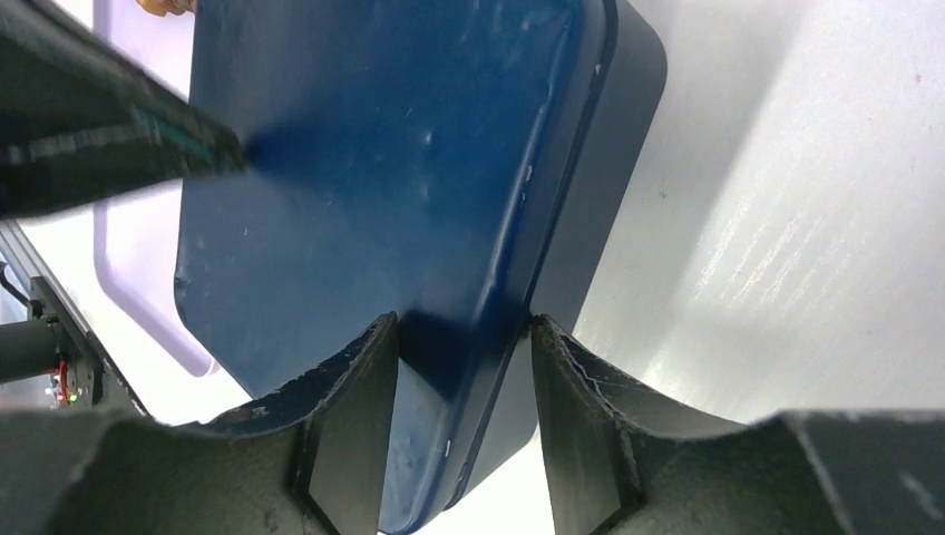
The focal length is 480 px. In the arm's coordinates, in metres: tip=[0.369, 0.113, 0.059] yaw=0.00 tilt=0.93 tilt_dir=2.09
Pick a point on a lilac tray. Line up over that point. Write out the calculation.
Lilac tray: at (139, 217)
Where the gripper would land: (464, 323)
Gap right in the image ~ -0.364 m
Gap up in the image ~ 0.030 m
Image right, in the arm's axes = (cos(yaw), sin(yaw)) = (cos(0.00), sin(0.00)) = (1.000, 0.000)
Image up, in the arm's axes = (-sin(yaw), cos(yaw)) = (0.000, 1.000)
Move = gap right * image right + gap up * image up = -0.364 * (1.000, 0.000) + 0.030 * (0.000, 1.000) = (-0.364, 0.030) m
Target = tip + move = (0.369, 0.113) + (-0.364, 0.030) = (0.005, 0.143) m
Distance to move = sqrt((-0.364)**2 + 0.030**2) = 0.365 m
Already lined up (within 0.02 m)? 0.365 >= 0.02, so no
